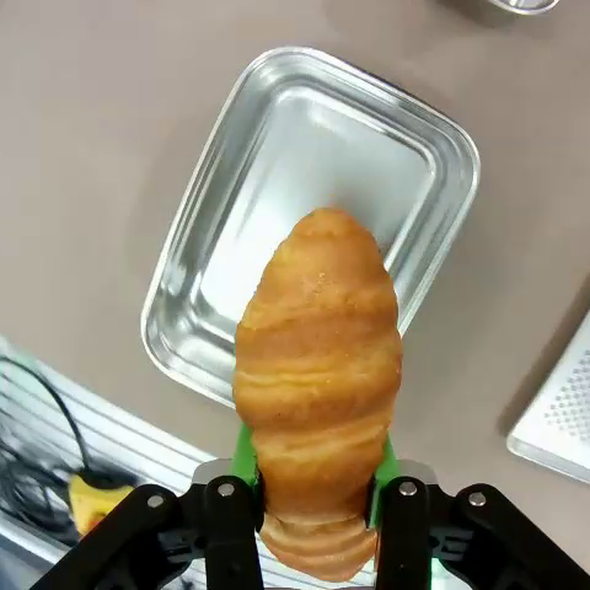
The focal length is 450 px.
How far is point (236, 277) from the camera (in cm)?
27.4
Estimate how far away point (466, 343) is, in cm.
28.6
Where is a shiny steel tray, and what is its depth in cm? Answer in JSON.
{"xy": [312, 134], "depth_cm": 24.6}
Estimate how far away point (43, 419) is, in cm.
48.5
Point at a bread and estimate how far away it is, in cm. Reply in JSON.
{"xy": [318, 344], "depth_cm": 10.9}
